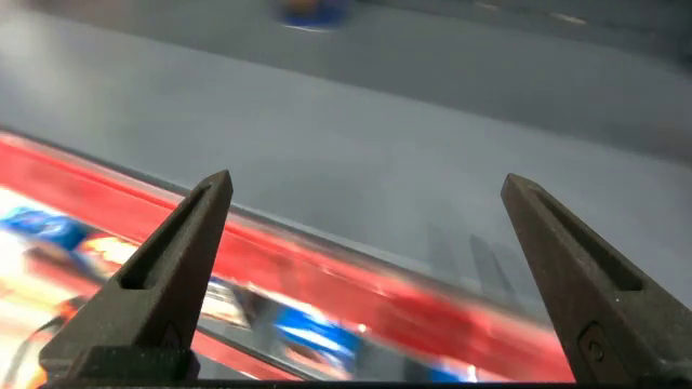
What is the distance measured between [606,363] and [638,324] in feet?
0.039

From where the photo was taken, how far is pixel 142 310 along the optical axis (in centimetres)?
6.8

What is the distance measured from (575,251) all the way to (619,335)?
21 mm

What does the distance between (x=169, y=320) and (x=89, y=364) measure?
19 millimetres

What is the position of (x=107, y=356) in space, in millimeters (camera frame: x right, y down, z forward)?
(-40, 27, 59)

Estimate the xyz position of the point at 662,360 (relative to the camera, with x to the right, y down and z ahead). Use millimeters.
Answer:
(56, 29, 62)

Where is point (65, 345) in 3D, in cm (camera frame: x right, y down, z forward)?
(-4.9, 2.7, 6.2)

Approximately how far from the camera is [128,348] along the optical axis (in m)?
0.060

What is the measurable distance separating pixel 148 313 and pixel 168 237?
25 mm

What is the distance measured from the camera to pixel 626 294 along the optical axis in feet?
0.244

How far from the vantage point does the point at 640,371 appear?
0.213 feet

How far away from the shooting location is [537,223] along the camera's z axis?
99 millimetres

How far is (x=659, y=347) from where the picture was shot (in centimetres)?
6.4

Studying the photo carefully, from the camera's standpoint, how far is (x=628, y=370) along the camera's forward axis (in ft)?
0.221

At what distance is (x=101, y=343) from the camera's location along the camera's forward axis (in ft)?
0.202

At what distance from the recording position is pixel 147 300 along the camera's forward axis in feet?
0.231
